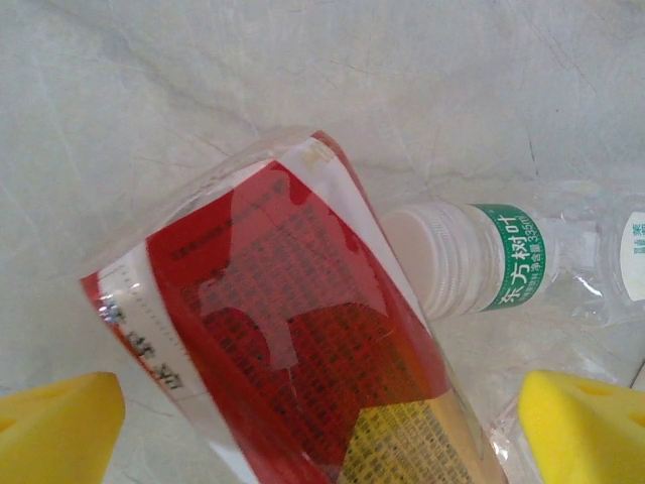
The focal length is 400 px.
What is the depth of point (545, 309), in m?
0.150
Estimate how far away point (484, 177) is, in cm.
18.6
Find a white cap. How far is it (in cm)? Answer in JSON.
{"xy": [430, 236], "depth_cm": 12.1}
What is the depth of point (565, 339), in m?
0.211
